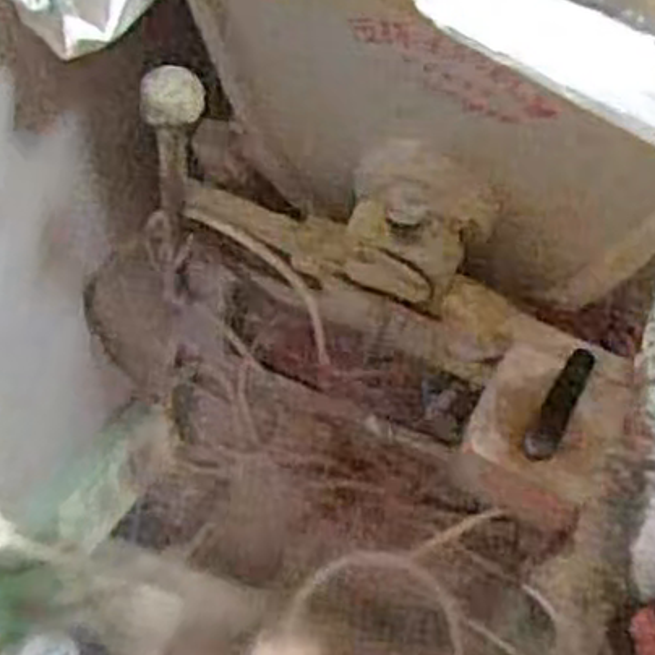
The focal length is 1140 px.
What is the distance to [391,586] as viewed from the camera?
1.089 meters

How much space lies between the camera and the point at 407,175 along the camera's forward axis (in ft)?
2.445

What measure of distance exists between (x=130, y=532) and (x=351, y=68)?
59.4 centimetres

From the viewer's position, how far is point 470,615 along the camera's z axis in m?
1.098

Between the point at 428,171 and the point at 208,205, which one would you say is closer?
the point at 428,171

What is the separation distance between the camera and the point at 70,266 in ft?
2.882

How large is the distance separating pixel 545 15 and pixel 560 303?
315 mm

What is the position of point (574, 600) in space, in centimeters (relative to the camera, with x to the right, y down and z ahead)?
(23.6, 25.7, 111.8)

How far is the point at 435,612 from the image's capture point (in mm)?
1092

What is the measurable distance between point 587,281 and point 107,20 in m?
0.371

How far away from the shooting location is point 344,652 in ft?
2.996

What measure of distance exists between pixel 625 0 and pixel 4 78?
363 millimetres

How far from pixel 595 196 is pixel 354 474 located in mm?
542

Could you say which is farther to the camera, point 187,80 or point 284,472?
point 284,472

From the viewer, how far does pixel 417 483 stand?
1.138 meters

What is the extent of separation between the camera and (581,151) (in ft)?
2.264

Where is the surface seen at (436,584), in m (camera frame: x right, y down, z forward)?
(0.103, 0.236, 1.098)

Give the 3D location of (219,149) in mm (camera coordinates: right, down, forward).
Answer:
(-80, -132, 839)

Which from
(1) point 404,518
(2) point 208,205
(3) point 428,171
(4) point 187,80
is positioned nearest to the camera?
(4) point 187,80

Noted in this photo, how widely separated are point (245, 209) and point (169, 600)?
1.235 ft

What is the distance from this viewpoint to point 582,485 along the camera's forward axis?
748 millimetres

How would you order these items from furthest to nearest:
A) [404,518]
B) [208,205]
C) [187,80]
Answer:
[404,518]
[208,205]
[187,80]

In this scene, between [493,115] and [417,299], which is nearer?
[493,115]
